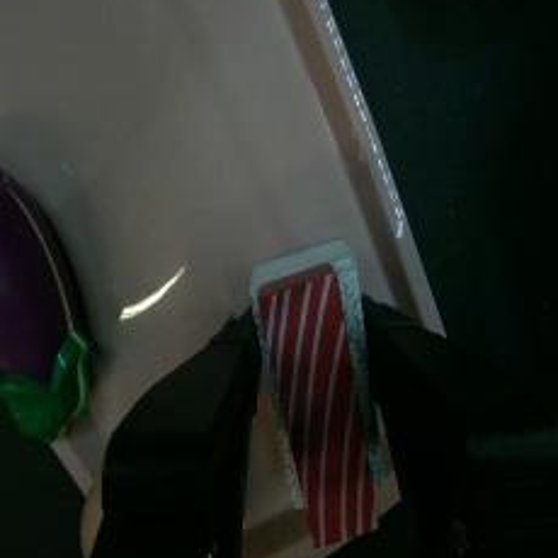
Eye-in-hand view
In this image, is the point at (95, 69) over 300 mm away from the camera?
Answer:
No.
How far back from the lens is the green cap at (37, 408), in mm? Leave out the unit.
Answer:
138
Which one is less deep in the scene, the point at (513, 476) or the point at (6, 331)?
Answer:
point at (513, 476)
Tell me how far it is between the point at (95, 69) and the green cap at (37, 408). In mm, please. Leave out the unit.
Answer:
95
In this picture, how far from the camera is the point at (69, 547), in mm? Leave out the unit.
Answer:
180
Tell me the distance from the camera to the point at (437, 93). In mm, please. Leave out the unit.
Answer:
143
